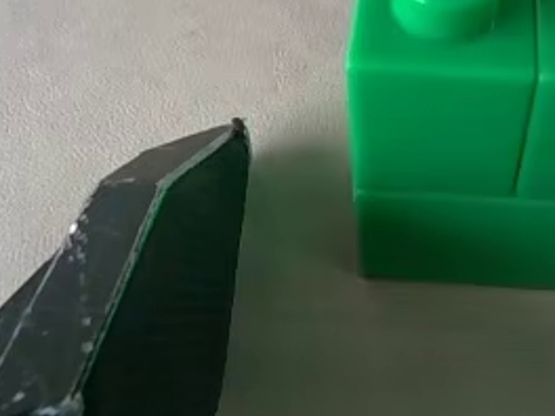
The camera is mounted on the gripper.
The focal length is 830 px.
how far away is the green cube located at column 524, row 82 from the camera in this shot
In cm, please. It's about 6.7 centimeters away.
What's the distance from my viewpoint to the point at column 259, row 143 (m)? Approximately 0.109 meters.
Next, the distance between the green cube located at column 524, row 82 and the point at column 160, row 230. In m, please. roughly 0.035 meters
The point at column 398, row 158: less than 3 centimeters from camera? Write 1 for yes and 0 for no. 0
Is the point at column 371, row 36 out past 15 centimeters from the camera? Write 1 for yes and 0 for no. 0
